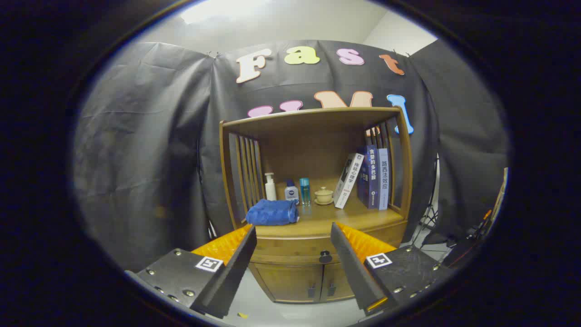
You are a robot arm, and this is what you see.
> Estimate how far from the lens the pump bottle at column 270, row 186 is. Report lengths in cm. Number only.
65.3
> Estimate how far from the lens the rolled blue towel at column 272, row 212 is. Report lengths in cm. Number only.
45.8
> Estimate how far from the lens the lidded cup at column 323, row 195 is. Report lengths in cm. Number only.
60.9
> Estimate how far from the lens the countertop at column 363, row 217 is. Report lengths in cm. Number only.
43.6
> Estimate how far from the lens point column 283, row 198 is. Report lengths in cm. Number only.
73.6
> Estimate how far from the lens point column 347, row 140 is. Report lengths in cm. Number only.
68.8
> Range to point column 395, row 141 in cm? Number only.
70.2
